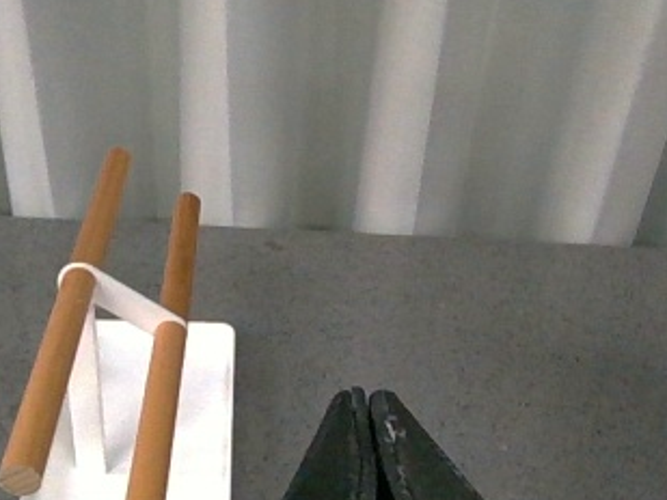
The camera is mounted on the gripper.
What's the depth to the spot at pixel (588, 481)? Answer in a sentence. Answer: The depth is 19.4 inches.
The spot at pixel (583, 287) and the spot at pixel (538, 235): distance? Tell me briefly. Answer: 3.2 inches or so.
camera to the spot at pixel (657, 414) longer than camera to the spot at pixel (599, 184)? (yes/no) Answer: no
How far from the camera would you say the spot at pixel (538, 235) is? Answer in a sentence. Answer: It's 29.1 inches away.
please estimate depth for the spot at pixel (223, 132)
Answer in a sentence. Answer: The spot at pixel (223, 132) sits about 25.3 inches away.
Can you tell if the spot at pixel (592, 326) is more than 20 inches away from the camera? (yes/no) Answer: yes
